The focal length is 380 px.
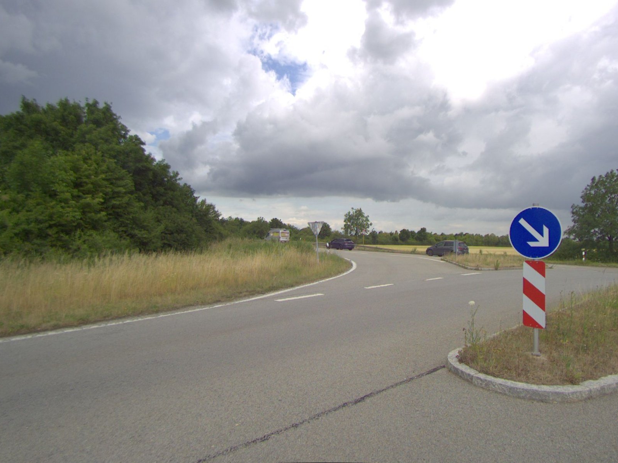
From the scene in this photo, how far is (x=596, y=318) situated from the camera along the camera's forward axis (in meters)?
5.81

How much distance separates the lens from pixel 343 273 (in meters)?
14.9

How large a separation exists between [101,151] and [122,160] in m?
1.59

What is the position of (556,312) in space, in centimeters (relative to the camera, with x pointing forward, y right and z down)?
(632, 424, 134)

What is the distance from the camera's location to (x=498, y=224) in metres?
4.80

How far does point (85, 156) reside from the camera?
22117 mm

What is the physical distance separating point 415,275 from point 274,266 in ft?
20.8

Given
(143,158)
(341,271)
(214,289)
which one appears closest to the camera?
(214,289)

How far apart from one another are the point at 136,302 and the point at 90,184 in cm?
1493

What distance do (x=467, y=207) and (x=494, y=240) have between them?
2.20 feet

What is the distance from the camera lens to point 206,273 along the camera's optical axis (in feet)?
41.9

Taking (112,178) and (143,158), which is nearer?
(112,178)

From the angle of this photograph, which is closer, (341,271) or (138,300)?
(138,300)

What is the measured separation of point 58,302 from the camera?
29.3 ft

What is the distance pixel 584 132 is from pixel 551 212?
2.98ft

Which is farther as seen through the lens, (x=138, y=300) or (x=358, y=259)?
(x=358, y=259)

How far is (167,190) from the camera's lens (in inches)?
1122

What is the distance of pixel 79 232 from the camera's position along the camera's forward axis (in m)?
17.6

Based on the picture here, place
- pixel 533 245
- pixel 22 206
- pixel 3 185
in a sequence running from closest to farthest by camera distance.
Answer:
1. pixel 533 245
2. pixel 22 206
3. pixel 3 185

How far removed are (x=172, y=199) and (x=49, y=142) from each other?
8.21 meters

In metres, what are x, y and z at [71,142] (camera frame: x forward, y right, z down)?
(22.83, -13.76, -4.98)

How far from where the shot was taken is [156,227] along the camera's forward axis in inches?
920

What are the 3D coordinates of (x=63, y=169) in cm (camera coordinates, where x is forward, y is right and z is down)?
(2067, -1286, -316)
